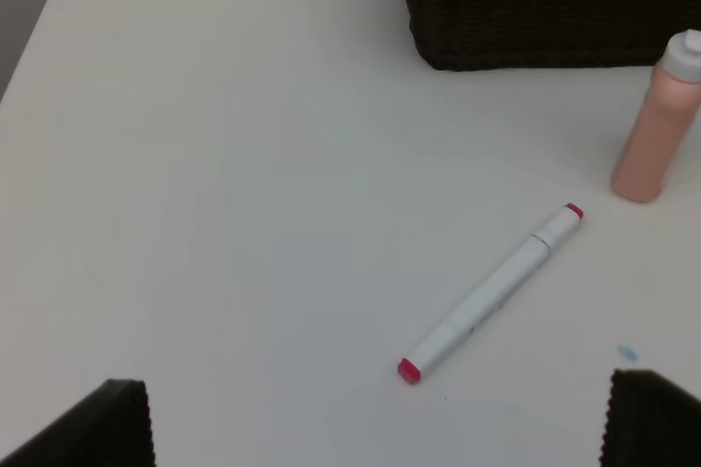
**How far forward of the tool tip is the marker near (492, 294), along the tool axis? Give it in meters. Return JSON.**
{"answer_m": 0.235}

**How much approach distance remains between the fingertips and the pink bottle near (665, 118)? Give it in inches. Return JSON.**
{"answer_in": 10.3}

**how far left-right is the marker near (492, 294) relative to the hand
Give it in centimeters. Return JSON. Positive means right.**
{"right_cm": 7.0}

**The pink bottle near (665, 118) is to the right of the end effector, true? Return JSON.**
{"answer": true}

